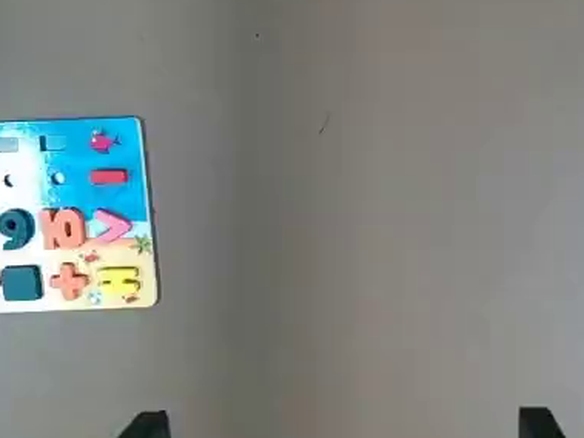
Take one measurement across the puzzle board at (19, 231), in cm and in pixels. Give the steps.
True size ≈ 17.9 cm
Endpoints: (16, 122), (22, 310)
Apparent size = √((22 - 16)² + (310 - 122)²) = 188 px
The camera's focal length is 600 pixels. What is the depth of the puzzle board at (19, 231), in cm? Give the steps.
Distance from the camera = focal length · true size / apparent size = 600 · 17.9 / 188 = 57.1 cm
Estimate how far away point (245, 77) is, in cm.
53.7
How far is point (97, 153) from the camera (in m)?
0.546
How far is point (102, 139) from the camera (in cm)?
54.5
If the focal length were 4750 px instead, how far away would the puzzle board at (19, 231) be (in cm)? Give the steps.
Distance from the camera = focal length · true size / apparent size = 4750 · 17.9 / 188 = 452.3 cm
